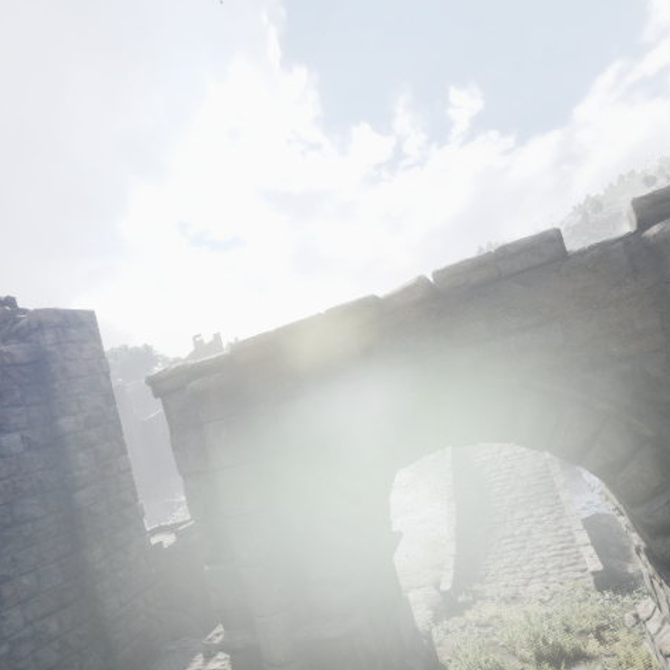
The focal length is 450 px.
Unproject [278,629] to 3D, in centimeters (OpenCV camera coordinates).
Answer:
(-70, 370, 542)

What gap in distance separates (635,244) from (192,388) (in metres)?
5.30

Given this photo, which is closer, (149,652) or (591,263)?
(591,263)

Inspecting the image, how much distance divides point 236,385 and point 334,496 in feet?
6.34

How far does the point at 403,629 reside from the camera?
700cm

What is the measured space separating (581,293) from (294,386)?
11.4 feet

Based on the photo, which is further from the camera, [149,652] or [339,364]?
[149,652]

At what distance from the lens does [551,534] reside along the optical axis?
13.7 metres

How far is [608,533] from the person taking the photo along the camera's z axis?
13143 millimetres

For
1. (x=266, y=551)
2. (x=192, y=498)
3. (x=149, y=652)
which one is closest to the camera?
(x=266, y=551)

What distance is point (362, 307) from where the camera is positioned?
18.2 feet

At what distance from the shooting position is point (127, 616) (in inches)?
336

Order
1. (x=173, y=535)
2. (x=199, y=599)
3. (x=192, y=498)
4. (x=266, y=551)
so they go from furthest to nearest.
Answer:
1. (x=173, y=535)
2. (x=199, y=599)
3. (x=192, y=498)
4. (x=266, y=551)

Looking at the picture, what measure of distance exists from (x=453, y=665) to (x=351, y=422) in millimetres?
4890

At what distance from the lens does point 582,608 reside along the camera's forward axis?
8.96 meters

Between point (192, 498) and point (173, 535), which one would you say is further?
point (173, 535)

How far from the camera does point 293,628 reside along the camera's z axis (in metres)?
5.48

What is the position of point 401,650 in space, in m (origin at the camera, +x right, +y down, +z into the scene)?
(1.04, 4.98, 6.76)

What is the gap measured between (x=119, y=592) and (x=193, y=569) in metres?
2.22

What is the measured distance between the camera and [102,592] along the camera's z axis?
27.2 feet

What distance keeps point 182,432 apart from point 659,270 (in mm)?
6053

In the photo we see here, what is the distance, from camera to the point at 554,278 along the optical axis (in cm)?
494

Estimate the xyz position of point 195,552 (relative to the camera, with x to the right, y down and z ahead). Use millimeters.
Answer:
(-3372, 5301, 10617)
